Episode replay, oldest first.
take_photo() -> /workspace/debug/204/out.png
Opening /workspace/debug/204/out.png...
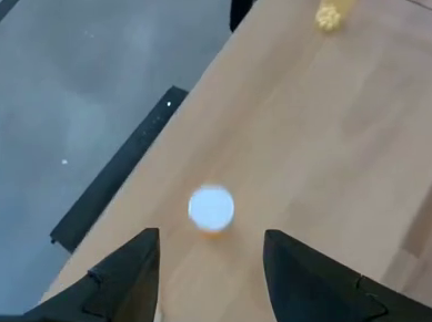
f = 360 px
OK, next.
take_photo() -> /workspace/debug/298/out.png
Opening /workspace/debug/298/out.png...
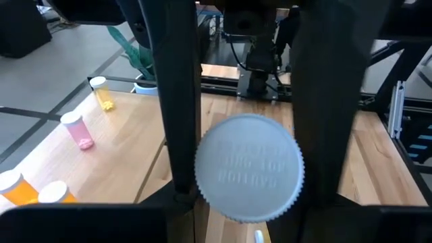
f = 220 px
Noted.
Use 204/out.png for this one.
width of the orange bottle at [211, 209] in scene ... 2.7 centimetres.
